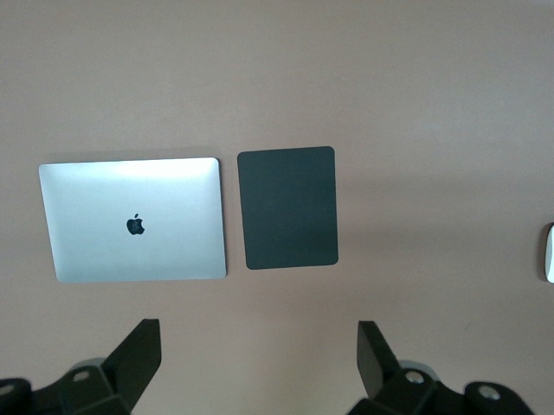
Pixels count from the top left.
Prompt: What's the camera's distance to the point at [166, 188]?
Response: 56.4 cm.

Prompt: distance camera the point at [49, 195]
Response: Roughly 56.7 cm.

Prompt: How much distance separates the camera from the point at [266, 297]?
Response: 60.9 cm, roughly.

Prompt: How far away from the viewer does the point at [447, 200] sit?
Response: It's 58.3 cm away.

Prompt: For this image, determine the depth of the point at [16, 260].
Response: The camera is 59.0 cm from the point at [16, 260].

